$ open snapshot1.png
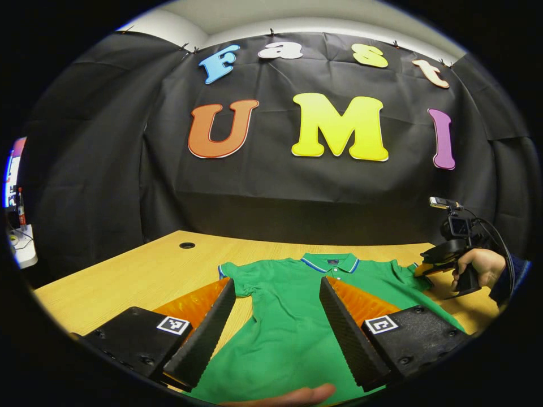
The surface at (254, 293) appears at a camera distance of thirty centimetres.
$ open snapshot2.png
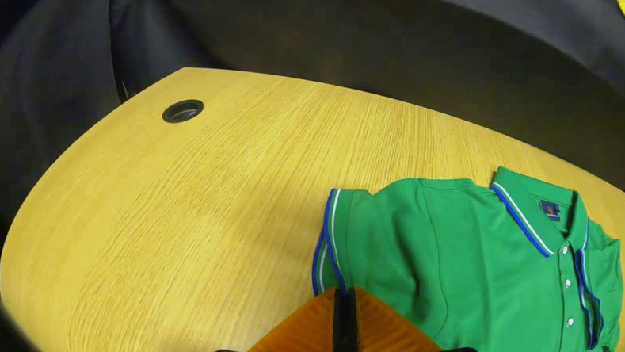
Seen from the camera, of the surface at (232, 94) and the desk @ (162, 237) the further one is the surface at (232, 94).
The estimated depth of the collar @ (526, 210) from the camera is eighteen centimetres.
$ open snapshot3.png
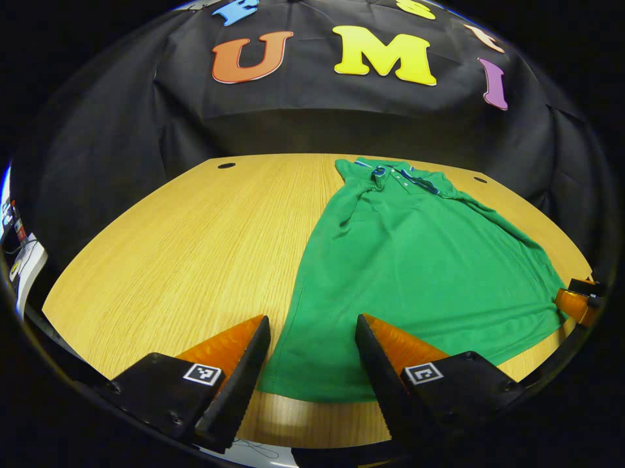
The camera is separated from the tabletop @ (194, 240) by twenty-five centimetres.
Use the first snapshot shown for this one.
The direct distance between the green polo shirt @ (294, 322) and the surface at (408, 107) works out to eighty-five centimetres.
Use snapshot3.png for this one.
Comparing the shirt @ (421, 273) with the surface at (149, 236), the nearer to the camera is the shirt @ (421, 273).
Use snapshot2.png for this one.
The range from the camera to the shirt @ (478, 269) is fourteen centimetres.
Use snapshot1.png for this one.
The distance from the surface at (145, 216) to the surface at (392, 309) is eighty-nine centimetres.
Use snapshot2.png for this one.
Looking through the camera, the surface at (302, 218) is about eighteen centimetres away.
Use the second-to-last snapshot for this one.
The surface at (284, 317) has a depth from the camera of twelve centimetres.
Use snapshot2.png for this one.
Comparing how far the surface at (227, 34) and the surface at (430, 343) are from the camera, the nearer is the surface at (430, 343).
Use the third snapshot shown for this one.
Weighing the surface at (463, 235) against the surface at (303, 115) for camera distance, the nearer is the surface at (463, 235).
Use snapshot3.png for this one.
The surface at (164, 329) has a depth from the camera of thirteen centimetres.
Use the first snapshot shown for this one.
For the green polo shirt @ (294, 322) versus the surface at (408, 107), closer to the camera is the green polo shirt @ (294, 322).
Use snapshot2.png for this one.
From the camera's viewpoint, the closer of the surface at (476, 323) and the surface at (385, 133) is the surface at (476, 323).
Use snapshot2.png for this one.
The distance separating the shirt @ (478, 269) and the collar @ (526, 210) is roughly ten centimetres.
